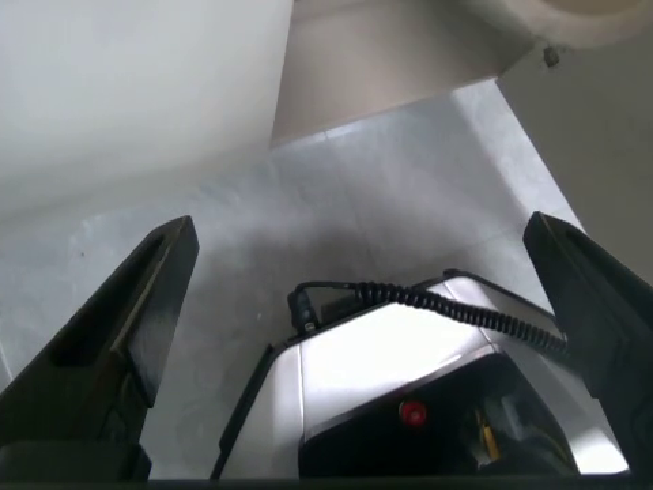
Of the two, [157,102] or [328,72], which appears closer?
[157,102]

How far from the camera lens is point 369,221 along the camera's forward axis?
0.73 metres

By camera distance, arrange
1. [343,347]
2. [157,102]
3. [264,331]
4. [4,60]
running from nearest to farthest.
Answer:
[4,60]
[157,102]
[343,347]
[264,331]

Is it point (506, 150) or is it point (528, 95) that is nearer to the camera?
point (528, 95)

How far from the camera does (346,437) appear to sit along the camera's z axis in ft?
1.50

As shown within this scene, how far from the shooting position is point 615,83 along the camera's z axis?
1.544ft

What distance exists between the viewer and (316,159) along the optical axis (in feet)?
2.38

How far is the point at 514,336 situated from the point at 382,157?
37.8cm

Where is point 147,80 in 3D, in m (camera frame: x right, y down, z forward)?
(-0.107, -0.098, 0.266)

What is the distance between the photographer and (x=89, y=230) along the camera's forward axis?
63.9cm

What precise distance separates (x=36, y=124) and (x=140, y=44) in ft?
0.31

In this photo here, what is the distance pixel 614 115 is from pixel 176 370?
0.66 metres

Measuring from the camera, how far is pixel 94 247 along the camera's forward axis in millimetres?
638

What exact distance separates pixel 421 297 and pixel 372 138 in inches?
14.57

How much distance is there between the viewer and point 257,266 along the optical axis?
0.69m

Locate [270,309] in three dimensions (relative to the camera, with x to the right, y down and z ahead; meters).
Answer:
(-0.088, 0.100, 0.686)

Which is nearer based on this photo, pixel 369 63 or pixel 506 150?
pixel 369 63

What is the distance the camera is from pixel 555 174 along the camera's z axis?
617mm

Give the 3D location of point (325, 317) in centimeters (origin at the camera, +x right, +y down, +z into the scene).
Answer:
(-0.1, 8.1, 49.5)

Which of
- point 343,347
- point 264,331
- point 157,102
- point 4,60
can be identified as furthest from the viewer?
point 264,331

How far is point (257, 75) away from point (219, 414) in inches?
20.21

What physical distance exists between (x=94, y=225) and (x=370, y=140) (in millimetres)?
449

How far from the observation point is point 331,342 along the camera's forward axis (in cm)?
45.8
